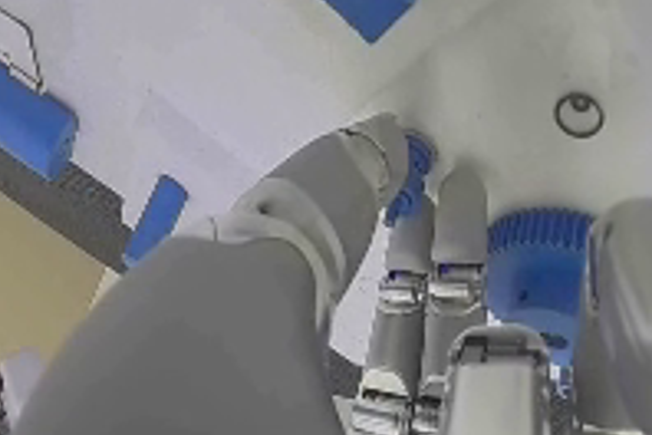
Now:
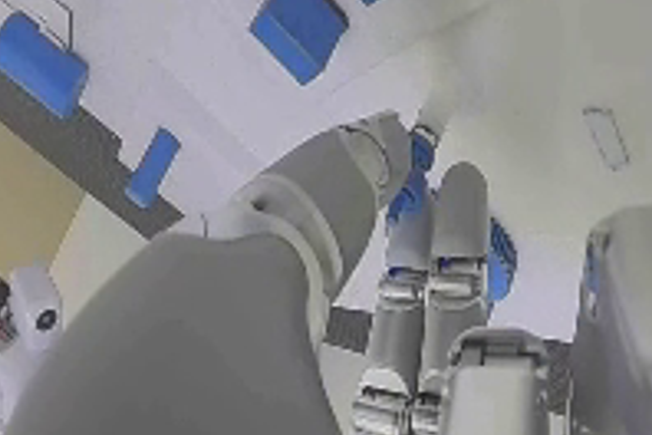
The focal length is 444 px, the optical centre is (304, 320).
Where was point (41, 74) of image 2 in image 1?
[19, 127]
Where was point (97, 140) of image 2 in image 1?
[97, 201]
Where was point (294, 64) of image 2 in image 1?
[356, 3]
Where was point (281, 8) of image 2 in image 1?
out of view
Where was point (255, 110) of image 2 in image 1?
[282, 128]
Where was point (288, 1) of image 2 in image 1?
out of view
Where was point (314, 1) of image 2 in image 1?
out of view
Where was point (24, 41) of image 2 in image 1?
out of view
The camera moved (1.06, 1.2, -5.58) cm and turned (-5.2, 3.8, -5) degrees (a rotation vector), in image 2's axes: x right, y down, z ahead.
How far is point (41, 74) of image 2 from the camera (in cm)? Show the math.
Same point in image 1: (19, 127)
Lens distortion: too large to triangulate
Depth: about 22.6 cm
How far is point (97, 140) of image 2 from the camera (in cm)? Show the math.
Same point in image 1: (97, 201)
Lens distortion: too large to triangulate
Depth: about 38.8 cm
